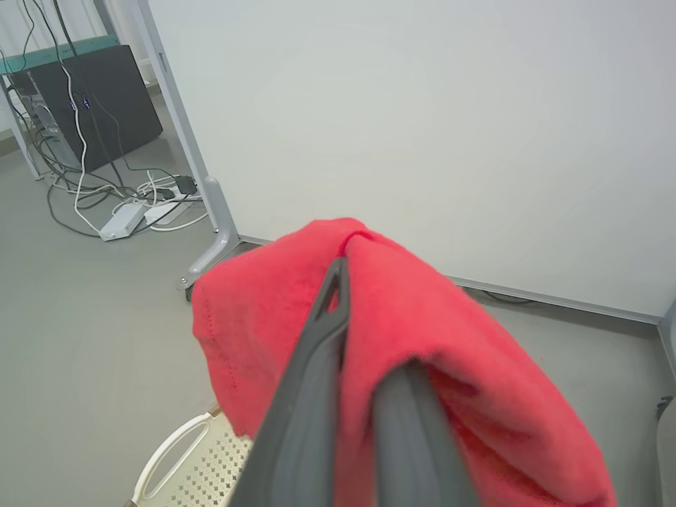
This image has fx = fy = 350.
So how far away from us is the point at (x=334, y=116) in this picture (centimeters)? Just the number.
59.0
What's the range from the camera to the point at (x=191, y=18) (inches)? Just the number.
23.4
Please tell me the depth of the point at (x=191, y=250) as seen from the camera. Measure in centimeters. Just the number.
102.8
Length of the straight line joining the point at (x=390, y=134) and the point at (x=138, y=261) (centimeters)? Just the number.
83.5
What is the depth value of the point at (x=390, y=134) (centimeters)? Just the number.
56.4
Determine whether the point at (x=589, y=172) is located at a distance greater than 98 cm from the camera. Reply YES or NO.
NO
